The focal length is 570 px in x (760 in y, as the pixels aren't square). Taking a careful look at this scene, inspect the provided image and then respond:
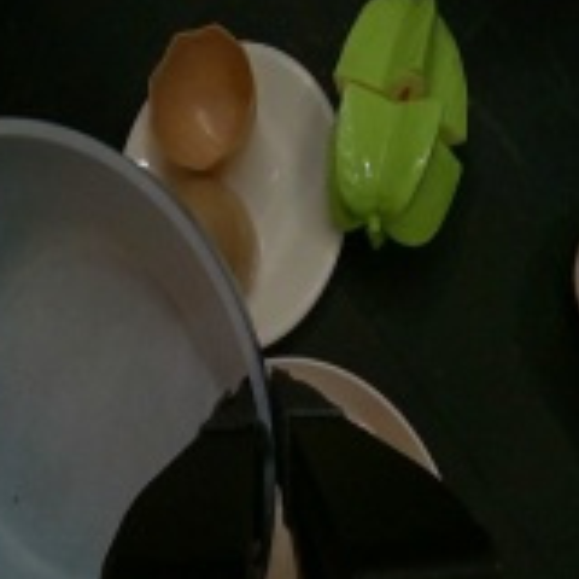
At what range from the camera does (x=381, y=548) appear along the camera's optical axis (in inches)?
2.97

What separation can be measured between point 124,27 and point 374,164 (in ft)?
0.464

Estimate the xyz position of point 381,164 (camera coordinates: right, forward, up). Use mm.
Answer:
(30, 191, 30)

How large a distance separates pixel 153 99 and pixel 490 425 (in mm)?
158

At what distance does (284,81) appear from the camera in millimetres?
235

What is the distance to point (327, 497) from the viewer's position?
0.284 feet

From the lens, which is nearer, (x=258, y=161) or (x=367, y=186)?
(x=367, y=186)

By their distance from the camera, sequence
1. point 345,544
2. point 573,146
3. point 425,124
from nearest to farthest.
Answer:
point 345,544, point 425,124, point 573,146

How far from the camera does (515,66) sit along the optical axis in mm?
231

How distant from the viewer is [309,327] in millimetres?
230

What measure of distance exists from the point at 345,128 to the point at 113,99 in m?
0.121

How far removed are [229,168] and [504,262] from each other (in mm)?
110

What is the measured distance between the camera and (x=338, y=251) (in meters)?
0.224

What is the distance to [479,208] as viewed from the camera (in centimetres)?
22.6

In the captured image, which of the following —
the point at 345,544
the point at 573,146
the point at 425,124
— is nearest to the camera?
the point at 345,544

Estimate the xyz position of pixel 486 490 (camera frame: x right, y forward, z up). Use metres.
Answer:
(0.072, 0.212, -0.055)

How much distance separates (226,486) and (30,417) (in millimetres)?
81

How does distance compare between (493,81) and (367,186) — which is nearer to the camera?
(367,186)

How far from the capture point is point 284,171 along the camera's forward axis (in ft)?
0.769

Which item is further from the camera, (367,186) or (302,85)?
(302,85)

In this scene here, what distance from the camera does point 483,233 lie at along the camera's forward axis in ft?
0.736

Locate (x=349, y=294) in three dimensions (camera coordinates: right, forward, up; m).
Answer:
(0.023, 0.230, -0.002)

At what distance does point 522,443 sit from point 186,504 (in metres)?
0.164
